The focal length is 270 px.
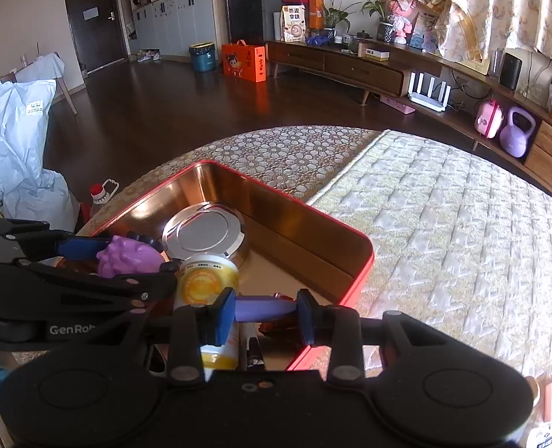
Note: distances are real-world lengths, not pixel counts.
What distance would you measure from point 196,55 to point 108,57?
9.228ft

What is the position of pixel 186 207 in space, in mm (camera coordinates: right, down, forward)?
(-87, -16, 256)

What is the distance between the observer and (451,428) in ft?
0.106

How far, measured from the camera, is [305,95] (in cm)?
179.4

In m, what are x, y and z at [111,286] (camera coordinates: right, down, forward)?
(-0.079, 0.029, 0.112)

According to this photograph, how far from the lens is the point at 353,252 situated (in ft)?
0.639

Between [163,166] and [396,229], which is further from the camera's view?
[163,166]

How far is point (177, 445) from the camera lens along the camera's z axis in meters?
0.033

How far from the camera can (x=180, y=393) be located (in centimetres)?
4.7

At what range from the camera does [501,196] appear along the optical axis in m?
0.307

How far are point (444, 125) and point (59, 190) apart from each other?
6.817ft

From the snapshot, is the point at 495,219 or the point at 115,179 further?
the point at 115,179

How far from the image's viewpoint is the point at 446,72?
49.42 inches

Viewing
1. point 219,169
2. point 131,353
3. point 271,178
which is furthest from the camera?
point 271,178

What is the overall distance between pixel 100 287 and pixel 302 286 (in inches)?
6.21

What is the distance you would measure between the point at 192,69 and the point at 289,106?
5.056ft

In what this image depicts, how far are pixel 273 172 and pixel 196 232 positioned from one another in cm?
15.1

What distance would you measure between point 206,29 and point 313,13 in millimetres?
1214

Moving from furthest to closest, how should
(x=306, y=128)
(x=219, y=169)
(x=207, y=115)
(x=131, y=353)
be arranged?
(x=207, y=115) → (x=306, y=128) → (x=219, y=169) → (x=131, y=353)

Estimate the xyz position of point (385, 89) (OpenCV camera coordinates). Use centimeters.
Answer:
(68.1, -83.2, 144.8)

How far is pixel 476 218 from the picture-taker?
0.909ft

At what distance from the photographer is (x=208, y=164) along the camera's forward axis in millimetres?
250

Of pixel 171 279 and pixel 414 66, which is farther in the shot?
pixel 414 66
